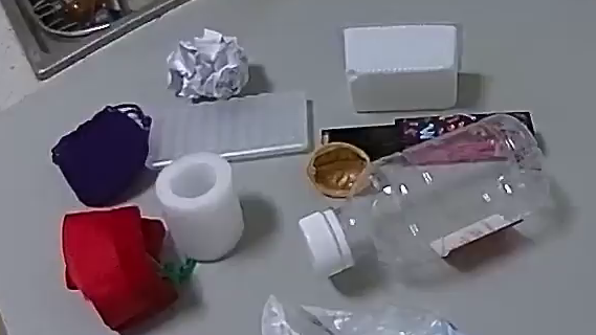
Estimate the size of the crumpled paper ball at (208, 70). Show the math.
Actual size ≈ 4.8 cm
Endpoints: (206, 29), (211, 101)
Size in pixels = √((211 - 206)² + (101 - 29)²) = 72 px
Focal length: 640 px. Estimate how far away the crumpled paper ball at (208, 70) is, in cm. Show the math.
Depth = focal length × actual size / size in pixels = 640 × 4.8 / 72 = 42.7 cm
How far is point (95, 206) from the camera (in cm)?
38.8
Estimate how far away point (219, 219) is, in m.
0.337
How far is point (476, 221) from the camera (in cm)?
35.9
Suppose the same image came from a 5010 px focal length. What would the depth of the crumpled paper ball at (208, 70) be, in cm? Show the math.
Depth = focal length × actual size / size in pixels = 5010 × 4.8 / 72 = 334.0 cm
